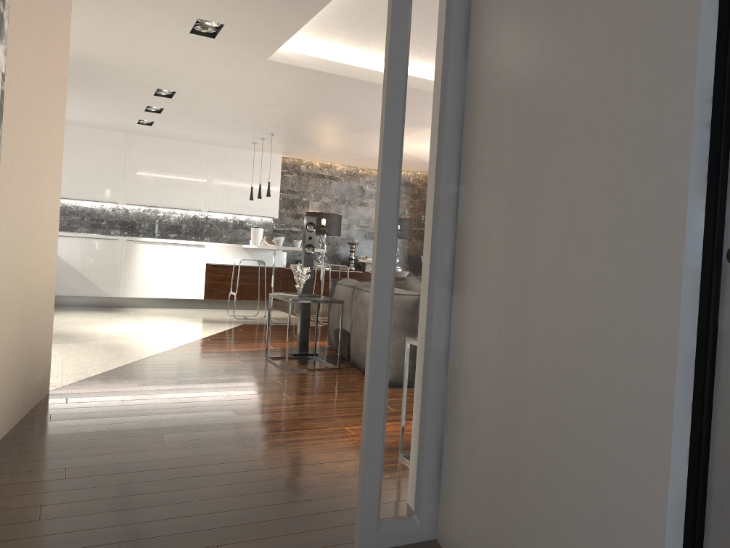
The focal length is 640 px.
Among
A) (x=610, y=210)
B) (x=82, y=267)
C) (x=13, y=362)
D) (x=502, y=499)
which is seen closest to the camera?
(x=610, y=210)

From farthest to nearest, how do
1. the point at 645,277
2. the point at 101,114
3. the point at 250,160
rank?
the point at 250,160
the point at 101,114
the point at 645,277

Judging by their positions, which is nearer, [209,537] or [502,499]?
[502,499]

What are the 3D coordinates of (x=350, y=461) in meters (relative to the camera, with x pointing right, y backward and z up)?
(-0.07, -2.92, -0.85)

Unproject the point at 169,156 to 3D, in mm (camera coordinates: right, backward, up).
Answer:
(-2888, -9851, 1752)

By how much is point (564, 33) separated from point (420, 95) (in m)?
0.65

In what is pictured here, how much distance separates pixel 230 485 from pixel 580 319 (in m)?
1.74

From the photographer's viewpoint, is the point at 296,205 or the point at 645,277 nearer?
the point at 645,277

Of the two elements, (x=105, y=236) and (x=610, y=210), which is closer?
(x=610, y=210)

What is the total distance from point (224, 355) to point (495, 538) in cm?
431

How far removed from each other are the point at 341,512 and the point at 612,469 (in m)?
1.35

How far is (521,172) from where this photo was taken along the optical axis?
1.65 m

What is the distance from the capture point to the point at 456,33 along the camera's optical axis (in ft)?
6.79

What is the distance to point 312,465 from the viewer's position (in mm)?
2845

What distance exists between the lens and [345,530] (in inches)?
86.1

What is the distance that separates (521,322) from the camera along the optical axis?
1.61m

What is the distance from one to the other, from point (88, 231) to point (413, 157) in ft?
28.8

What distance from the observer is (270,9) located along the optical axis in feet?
13.9

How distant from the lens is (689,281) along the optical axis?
104cm

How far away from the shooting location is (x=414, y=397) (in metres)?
2.09

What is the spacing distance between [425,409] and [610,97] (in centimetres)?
120

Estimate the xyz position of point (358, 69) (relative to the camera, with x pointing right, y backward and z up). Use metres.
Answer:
(-0.06, -5.68, 1.81)

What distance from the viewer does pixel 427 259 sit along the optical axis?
2.08 meters
